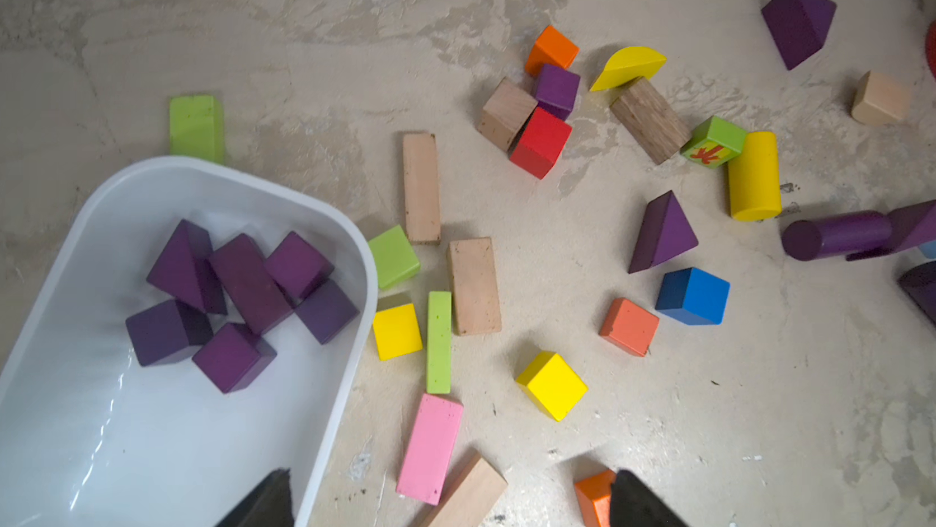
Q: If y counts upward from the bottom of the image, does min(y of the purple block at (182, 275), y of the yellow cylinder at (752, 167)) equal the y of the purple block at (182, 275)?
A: yes
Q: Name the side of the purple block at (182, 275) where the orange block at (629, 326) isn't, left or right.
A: left
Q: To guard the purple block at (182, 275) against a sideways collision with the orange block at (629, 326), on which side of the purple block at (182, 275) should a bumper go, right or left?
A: right
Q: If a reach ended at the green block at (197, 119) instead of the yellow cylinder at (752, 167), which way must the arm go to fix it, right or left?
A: right
